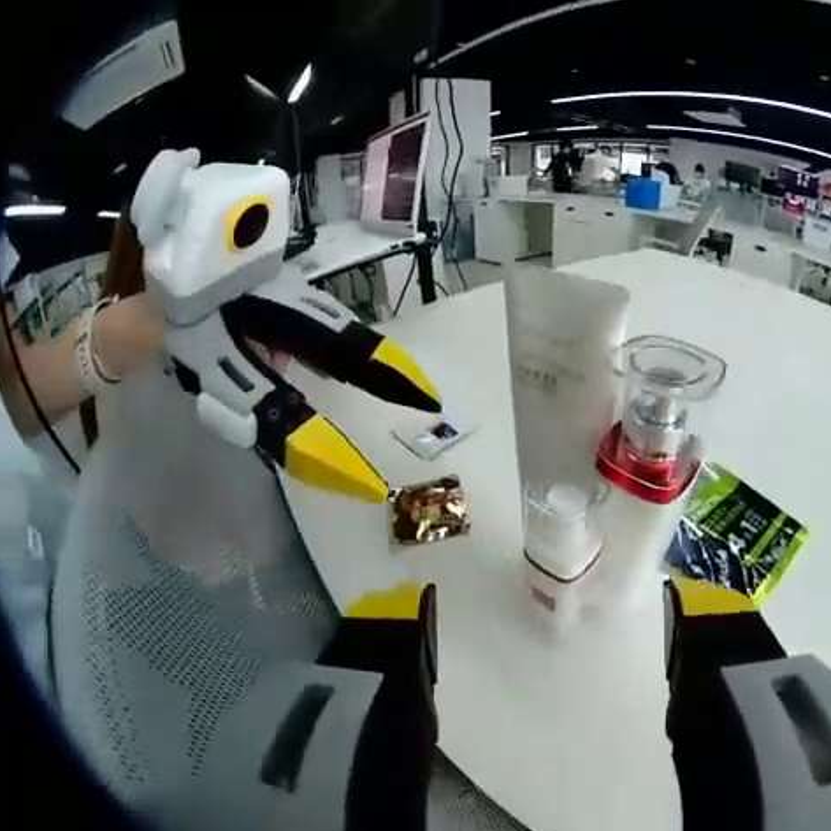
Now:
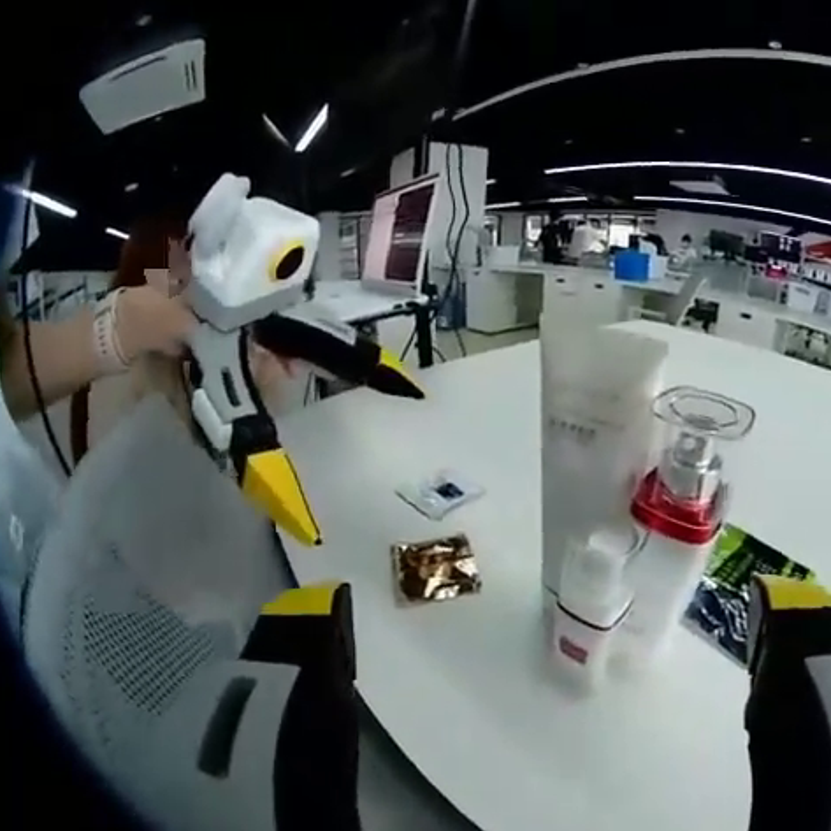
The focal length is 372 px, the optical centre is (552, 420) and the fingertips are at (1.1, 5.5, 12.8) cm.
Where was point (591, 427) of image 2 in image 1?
[553, 376]
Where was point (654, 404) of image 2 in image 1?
[615, 356]
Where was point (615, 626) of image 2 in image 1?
[579, 578]
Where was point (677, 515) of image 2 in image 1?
[639, 473]
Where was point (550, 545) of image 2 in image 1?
[526, 491]
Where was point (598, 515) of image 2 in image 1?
[562, 467]
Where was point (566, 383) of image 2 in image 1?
[530, 330]
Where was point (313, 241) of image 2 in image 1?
[280, 197]
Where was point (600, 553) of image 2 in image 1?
[557, 509]
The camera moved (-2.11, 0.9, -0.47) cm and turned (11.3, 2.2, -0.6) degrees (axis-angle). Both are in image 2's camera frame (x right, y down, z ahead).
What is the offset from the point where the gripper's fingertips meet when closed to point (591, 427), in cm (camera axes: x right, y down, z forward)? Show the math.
Match in image 1: (553, 376)
Lens distortion: small
Without the rotation = (553, 376) rotated by (-11.3, -2.2, 0.6) degrees = (539, 450)
Disparity in x = 539 - 591 = -52 px
Pixels from centre = 539 - 552 = -13 px
Depth = (focal length * move right - pixels from centre * move ahead) / disparity = (372 * (-2.11) - (-13) * (-0.47)) / (-52) = (-784.92 - 6.11) / (-52) = -791.03 / (-52) = 15.2 cm
Right of the camera = (x - centre x) * depth / focal length = (591 - 552) * 15.2 / 372 = 1.6 cm
Down from the camera = (y - centre y) * depth / focal length = (427 - 420) * 15.2 / 372 = 0.3 cm
From the fingertips = (right, down, depth) - fingertips = (1.6, 0.3, 15.2) - (1.1, 5.5, 12.8) = (0.5, -5.2, 2.4) cm
Between the fingers? no
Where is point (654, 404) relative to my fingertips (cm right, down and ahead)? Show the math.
Match in image 1: (615, 356)
Lens distortion: small
Without the rotation = (615, 356) rotated by (-11.3, -2.2, 0.6) degrees = (600, 431)
Disparity in x = 600 - 654 = -54 px
Pixels from centre = 600 - 552 = 48 px
Depth = (focal length * move right - pixels from centre * move ahead) / disparity = (372 * (-2.11) - 48 * (-0.47)) / (-54) = (-784.92 - (-22.56)) / (-54) = -762.36 / (-54) = 14.1 cm
Right of the camera = (x - centre x) * depth / focal length = (654 - 552) * 14.1 / 372 = 3.9 cm
Down from the camera = (y - centre y) * depth / focal length = (404 - 420) * 14.1 / 372 = -0.6 cm
From the fingertips = (right, down, depth) - fingertips = (3.9, -0.6, 14.1) - (1.1, 5.5, 12.8) = (2.8, -6.1, 1.3) cm
Between the fingers? no
